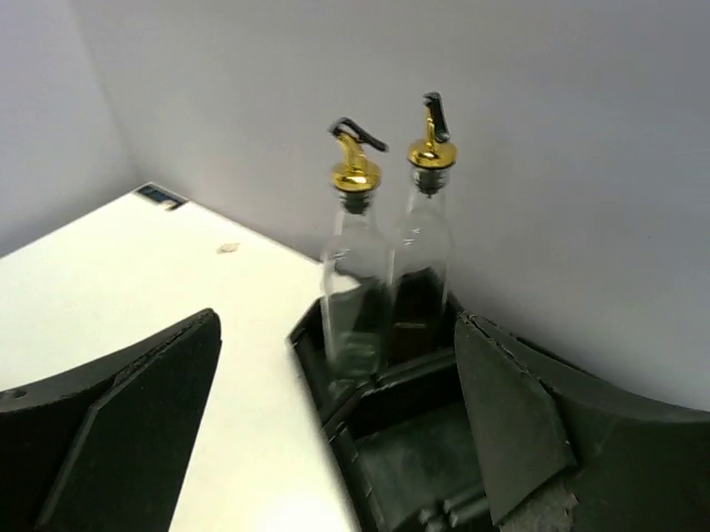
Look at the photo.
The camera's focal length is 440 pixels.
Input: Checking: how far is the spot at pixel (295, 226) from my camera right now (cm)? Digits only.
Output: 66.1
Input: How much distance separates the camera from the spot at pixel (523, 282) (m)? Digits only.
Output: 0.495
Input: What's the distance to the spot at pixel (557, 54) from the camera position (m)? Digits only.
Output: 0.347
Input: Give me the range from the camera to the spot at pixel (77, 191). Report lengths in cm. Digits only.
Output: 73.8
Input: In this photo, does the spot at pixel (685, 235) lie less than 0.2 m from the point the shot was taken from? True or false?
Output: False.
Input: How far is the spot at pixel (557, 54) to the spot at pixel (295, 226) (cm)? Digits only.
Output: 41.8
